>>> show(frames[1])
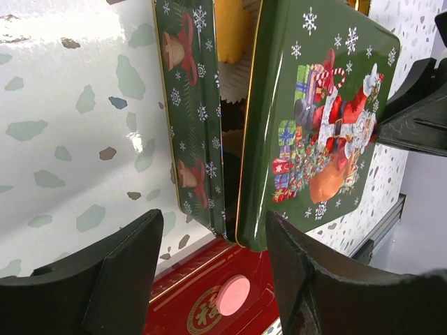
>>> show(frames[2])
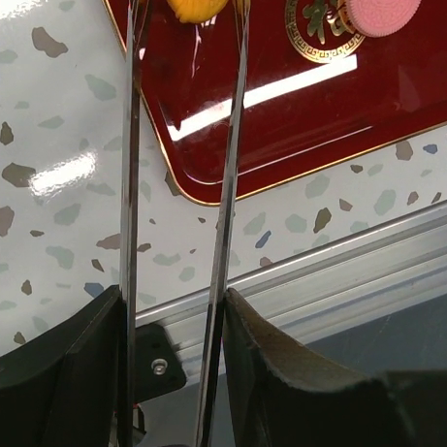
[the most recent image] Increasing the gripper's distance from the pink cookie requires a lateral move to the left.
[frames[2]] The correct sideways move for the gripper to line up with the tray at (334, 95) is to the right.
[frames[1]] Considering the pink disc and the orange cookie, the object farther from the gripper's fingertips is the pink disc.
